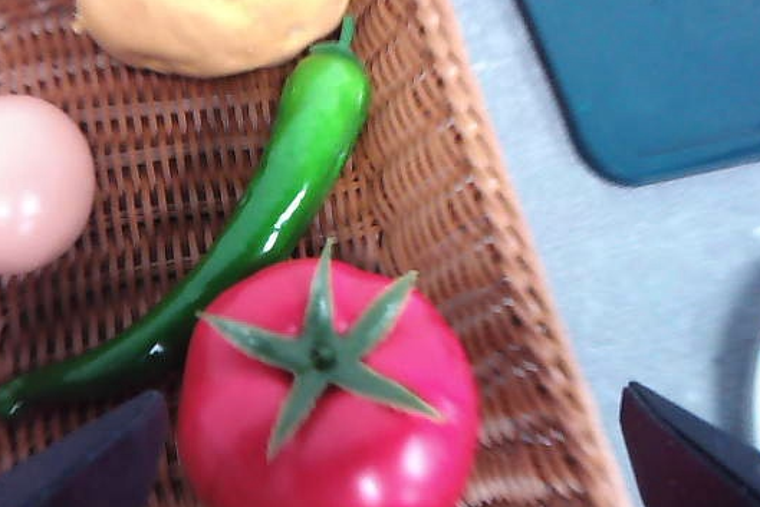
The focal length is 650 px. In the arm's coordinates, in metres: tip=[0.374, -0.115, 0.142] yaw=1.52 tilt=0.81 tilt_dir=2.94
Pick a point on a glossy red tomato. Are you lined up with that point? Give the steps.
Glossy red tomato: pixel (329, 411)
Going straight down, the gripper lands at: (379, 432)
Gap right in the image: about -0.011 m
Gap up in the image: about 0.004 m
Image right, in the arm's axes = (cos(yaw), sin(yaw)) = (cos(1.52), sin(1.52)) = (0.051, 0.999)
Image up, in the arm's axes = (-sin(yaw), cos(yaw)) = (-0.999, 0.051)
Move = gap right * image right + gap up * image up = -0.011 * (0.051, 0.999) + 0.004 * (-0.999, 0.051) = (-0.005, -0.011) m
Target = tip + move = (0.374, -0.115) + (-0.005, -0.011) = (0.369, -0.126) m
Length of the move = sqrt((-0.005)^2 + (-0.011)^2) = 0.012 m
Lined up (within 0.02 m)? 0.012 < 0.02, so yes
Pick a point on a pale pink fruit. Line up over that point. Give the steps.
Pale pink fruit: pixel (12, 183)
Going straight down, the gripper lands at: (379, 432)
Gap right in the image: about -0.104 m
Gap up in the image: about 0.072 m
Image right, in the arm's axes = (cos(yaw), sin(yaw)) = (cos(1.52), sin(1.52)) = (0.051, 0.999)
Image up, in the arm's axes = (-sin(yaw), cos(yaw)) = (-0.999, 0.051)
Move = gap right * image right + gap up * image up = -0.104 * (0.051, 0.999) + 0.072 * (-0.999, 0.051) = (-0.077, -0.100) m
Target = tip + move = (0.374, -0.115) + (-0.077, -0.100) = (0.297, -0.215) m
Length of the move = sqrt((-0.077)^2 + (-0.100)^2) = 0.126 m
Lined up already (within 0.02 m)? 0.126 >= 0.02, so no
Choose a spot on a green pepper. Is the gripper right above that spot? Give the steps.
Green pepper: pixel (263, 210)
Going straight down, the gripper lands at: (379, 432)
Gap right in the image: about -0.033 m
Gap up in the image: about 0.075 m
Image right, in the arm's axes = (cos(yaw), sin(yaw)) = (cos(1.52), sin(1.52)) = (0.051, 0.999)
Image up, in the arm's axes = (-sin(yaw), cos(yaw)) = (-0.999, 0.051)
Move = gap right * image right + gap up * image up = -0.033 * (0.051, 0.999) + 0.075 * (-0.999, 0.051) = (-0.077, -0.029) m
Target = tip + move = (0.374, -0.115) + (-0.077, -0.029) = (0.297, -0.144) m
Length of the move = sqrt((-0.077)^2 + (-0.029)^2) = 0.082 m
Lined up (within 0.02 m)? 0.082 >= 0.02, so no
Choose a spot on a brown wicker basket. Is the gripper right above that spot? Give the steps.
Brown wicker basket: pixel (500, 249)
Going straight down, the gripper lands at: (379, 432)
Gap right in the image: about 0.039 m
Gap up in the image: about 0.057 m
Image right, in the arm's axes = (cos(yaw), sin(yaw)) = (cos(1.52), sin(1.52)) = (0.051, 0.999)
Image up, in the arm's axes = (-sin(yaw), cos(yaw)) = (-0.999, 0.051)
Move = gap right * image right + gap up * image up = 0.039 * (0.051, 0.999) + 0.057 * (-0.999, 0.051) = (-0.055, 0.042) m
Target = tip + move = (0.374, -0.115) + (-0.055, 0.042) = (0.319, -0.073) m
Length of the move = sqrt((-0.055)^2 + 0.042^2) = 0.069 m
Lined up (within 0.02 m)? 0.069 >= 0.02, so no
